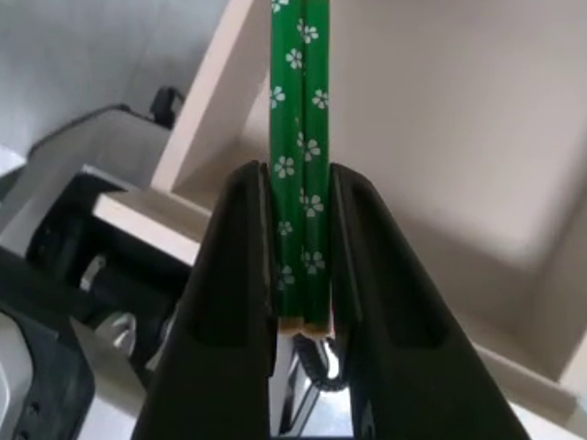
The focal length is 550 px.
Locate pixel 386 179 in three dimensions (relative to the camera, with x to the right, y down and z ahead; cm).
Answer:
(9.0, -4.1, 54.3)

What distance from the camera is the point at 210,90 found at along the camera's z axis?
0.416 meters

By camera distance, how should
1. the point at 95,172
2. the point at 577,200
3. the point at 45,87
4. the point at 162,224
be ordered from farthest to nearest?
the point at 45,87 → the point at 95,172 → the point at 577,200 → the point at 162,224

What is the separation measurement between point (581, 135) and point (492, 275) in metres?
0.153

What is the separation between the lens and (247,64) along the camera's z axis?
46.9cm

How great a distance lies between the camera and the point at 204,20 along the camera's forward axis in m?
0.904

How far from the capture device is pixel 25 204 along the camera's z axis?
0.738 m

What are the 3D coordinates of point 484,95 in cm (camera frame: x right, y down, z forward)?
(18.0, -11.8, 52.3)

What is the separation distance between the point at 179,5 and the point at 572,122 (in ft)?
2.166

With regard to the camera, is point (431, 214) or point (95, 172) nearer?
point (431, 214)

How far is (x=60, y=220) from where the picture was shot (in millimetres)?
753

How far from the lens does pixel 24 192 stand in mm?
745

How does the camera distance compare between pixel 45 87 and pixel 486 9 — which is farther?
pixel 45 87

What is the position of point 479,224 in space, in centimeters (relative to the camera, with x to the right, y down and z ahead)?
(17.8, 0.3, 53.7)

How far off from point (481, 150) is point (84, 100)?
71.9cm

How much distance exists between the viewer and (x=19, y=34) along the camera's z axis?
0.969 m

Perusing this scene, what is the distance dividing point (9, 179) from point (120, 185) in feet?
0.650

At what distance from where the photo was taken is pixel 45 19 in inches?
37.64

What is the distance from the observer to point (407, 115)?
0.534 metres

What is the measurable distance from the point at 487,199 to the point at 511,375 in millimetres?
188

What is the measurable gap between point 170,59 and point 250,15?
21.73 inches

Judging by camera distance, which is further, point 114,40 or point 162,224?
point 114,40

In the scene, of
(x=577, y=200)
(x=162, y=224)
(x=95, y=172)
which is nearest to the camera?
(x=162, y=224)
